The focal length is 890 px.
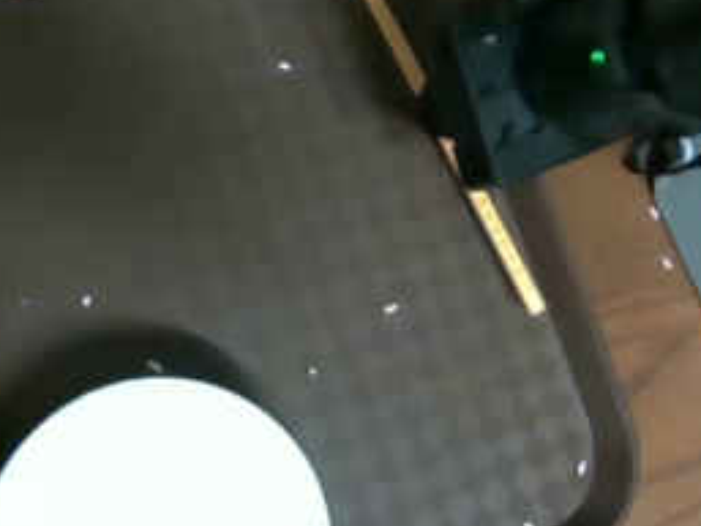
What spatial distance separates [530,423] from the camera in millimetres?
403

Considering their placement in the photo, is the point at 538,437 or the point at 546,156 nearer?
the point at 546,156

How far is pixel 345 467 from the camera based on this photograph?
371 millimetres

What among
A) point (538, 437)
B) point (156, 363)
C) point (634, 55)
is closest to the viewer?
point (634, 55)

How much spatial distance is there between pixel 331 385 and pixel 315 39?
0.160 metres

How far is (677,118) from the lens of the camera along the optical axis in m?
0.274

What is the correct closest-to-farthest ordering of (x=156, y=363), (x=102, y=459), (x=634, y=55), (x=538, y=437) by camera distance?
(x=634, y=55)
(x=102, y=459)
(x=156, y=363)
(x=538, y=437)

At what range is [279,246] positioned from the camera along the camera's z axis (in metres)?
0.384

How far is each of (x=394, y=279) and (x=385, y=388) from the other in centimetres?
4.9

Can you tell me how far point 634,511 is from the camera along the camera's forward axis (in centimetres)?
41.3

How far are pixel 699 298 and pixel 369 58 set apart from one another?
0.671ft

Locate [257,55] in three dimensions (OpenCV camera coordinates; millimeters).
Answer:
(-43, -94, 402)

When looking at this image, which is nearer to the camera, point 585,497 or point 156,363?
point 156,363

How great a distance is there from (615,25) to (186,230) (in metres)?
0.189

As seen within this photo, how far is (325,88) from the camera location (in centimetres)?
40.9

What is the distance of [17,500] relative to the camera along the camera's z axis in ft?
0.945

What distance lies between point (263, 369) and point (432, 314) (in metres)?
0.082

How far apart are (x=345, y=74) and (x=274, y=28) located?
0.039 m

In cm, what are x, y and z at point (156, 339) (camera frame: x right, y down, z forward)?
(-7.9, 3.1, 35.8)

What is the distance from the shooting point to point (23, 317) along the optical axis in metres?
0.343

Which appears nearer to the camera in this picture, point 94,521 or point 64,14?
point 94,521

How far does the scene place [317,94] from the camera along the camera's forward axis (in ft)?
1.335

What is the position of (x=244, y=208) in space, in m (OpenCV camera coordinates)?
(-0.047, -0.024, 0.383)
